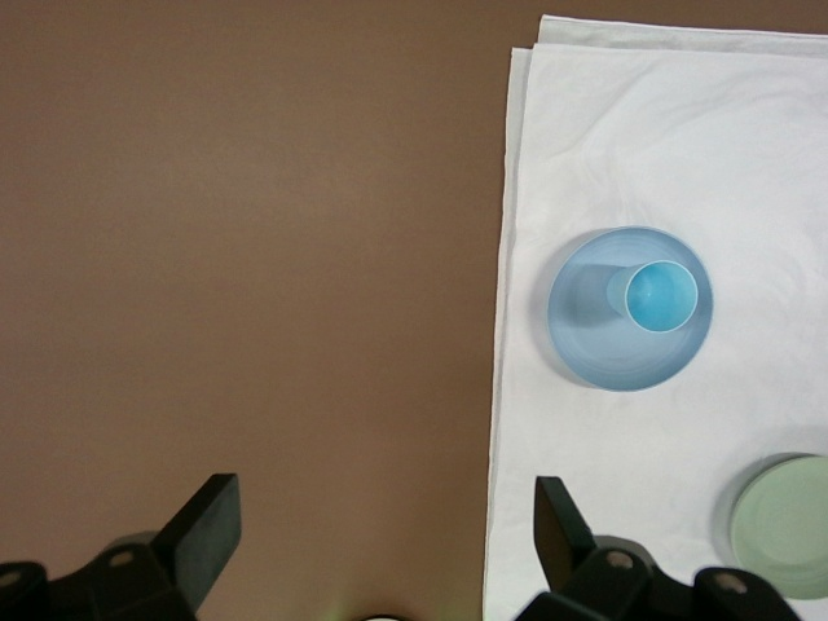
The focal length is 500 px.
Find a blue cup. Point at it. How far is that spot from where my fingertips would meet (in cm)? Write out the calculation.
Where the fingertips would meet: at (386, 505), depth ≈ 16.4 cm
Blue cup: at (664, 295), depth ≈ 55.5 cm
Forward = object depth − fingertip depth = 55.5 − 16.4 = 39.1 cm
Right of the fingertips ≈ 28.4 cm
Down from the fingertips ≈ -8.5 cm
Distance = √(forward² + right² + down²) = √(39.1² + 28.4² + (-8.5)²) = 49.1 cm
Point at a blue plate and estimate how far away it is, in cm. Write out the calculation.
Pixel: (589, 347)
Opposite edges: (546, 312), (712, 305)
Apparent size = √((712 − 546)² + (312 − 305)²) = 166 px
Actual size ≈ 20.0 cm
Distance = focal length × actual size ÷ apparent size = 500 × 20.0 ÷ 166 = 60.2 cm
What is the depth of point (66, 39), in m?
0.57
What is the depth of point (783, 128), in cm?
57.4
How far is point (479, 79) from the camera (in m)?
0.57
